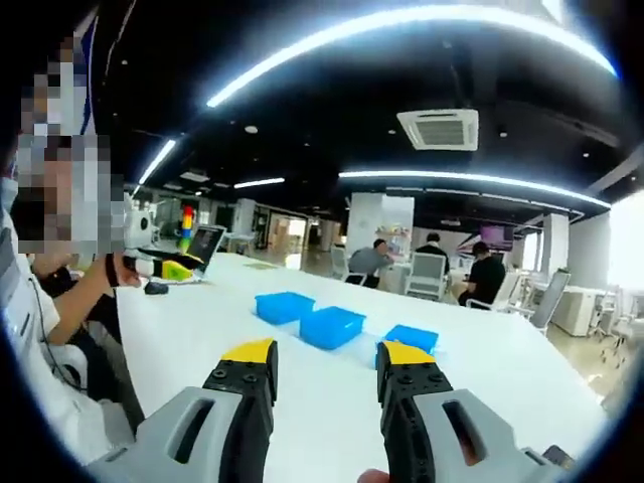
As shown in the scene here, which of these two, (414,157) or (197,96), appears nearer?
(197,96)

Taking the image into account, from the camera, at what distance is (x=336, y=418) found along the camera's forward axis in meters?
0.237

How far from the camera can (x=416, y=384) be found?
62 mm

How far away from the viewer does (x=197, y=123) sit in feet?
8.811

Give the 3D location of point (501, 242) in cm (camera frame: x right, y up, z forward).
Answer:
(247.1, 3.2, 224.2)

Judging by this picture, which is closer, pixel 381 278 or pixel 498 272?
pixel 498 272

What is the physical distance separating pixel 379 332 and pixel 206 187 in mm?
5612

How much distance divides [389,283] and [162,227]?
210.70 inches

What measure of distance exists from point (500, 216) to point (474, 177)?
2.201m

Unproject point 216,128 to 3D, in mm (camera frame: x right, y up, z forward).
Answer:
(-1880, 2000, 2918)

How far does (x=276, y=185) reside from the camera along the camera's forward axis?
15.669 feet

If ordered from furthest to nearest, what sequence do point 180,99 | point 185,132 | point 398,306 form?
1. point 185,132
2. point 180,99
3. point 398,306

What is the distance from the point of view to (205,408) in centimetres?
4.7

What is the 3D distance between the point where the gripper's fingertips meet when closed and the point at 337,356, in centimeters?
36.7

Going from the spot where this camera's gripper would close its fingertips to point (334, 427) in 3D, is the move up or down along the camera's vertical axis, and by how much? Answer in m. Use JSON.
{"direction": "down", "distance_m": 0.202}

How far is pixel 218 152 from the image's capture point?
12.526ft

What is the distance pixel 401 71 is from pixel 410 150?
1.656 metres

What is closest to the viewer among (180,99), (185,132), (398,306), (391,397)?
(391,397)

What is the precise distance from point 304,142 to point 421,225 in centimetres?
339.0

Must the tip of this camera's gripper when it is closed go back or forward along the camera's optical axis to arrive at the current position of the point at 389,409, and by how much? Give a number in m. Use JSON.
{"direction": "back", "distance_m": 0.066}

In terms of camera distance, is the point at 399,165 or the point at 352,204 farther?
the point at 352,204

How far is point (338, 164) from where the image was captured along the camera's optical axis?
407.1cm

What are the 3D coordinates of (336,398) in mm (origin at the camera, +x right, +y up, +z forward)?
(18, -257, 285)

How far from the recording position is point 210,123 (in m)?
2.742

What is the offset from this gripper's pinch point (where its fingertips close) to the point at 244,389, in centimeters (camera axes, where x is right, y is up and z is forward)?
(-4.2, 0.1, -6.7)

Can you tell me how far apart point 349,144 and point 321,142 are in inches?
18.64

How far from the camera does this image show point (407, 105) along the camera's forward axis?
6.448ft
